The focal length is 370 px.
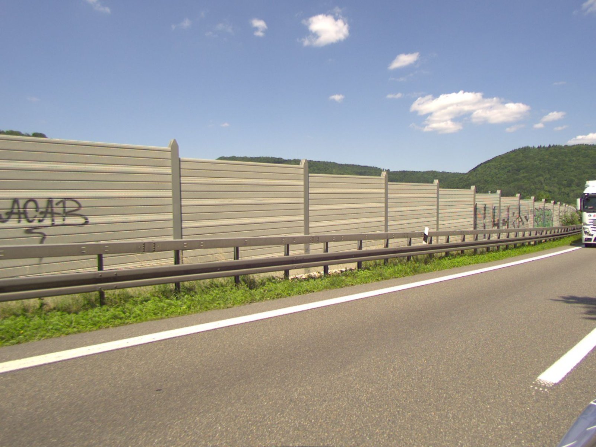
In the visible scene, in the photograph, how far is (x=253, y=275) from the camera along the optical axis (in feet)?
27.9

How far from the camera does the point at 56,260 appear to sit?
23.3ft

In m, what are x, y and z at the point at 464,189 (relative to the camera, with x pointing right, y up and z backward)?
(8.21, 1.61, -18.09)

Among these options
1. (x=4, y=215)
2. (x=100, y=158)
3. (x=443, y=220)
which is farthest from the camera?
(x=443, y=220)

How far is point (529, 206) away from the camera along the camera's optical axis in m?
25.8

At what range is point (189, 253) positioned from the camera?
28.7 feet

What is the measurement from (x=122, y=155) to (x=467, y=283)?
8.30m

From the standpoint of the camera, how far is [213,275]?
7.16 meters

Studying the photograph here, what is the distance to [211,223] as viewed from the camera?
916 centimetres

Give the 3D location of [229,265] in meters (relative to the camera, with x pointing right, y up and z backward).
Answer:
(-1.36, -0.80, -7.42)

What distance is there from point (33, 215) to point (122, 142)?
82.4 inches

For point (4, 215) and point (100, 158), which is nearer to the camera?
point (4, 215)

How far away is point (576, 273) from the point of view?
1024 cm

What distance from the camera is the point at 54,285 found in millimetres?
5580

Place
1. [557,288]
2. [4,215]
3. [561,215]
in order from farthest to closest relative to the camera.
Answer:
[561,215]
[557,288]
[4,215]

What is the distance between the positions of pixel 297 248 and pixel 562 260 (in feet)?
34.6

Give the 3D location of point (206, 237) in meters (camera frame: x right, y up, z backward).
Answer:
(-1.82, -0.26, -7.42)

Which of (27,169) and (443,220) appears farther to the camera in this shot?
(443,220)

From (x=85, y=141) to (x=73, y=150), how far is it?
290 mm

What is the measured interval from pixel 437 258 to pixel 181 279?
9184 mm

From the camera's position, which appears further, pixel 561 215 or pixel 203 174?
pixel 561 215

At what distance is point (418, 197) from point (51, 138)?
12677mm

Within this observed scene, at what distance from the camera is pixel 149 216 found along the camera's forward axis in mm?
8188
